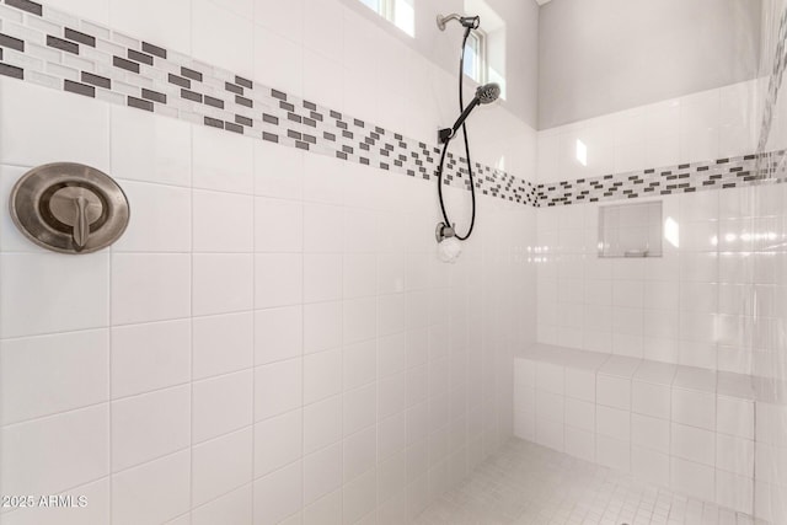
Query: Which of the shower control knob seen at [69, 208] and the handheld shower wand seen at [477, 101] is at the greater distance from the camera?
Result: The handheld shower wand.
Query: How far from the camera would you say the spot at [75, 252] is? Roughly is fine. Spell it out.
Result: Sixty-nine centimetres.
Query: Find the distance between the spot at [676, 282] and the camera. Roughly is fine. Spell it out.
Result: One hundred sixty centimetres.
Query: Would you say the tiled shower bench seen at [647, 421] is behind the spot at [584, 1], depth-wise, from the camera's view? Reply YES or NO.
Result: NO.
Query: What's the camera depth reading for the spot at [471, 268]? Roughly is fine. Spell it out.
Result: One hundred forty-eight centimetres.
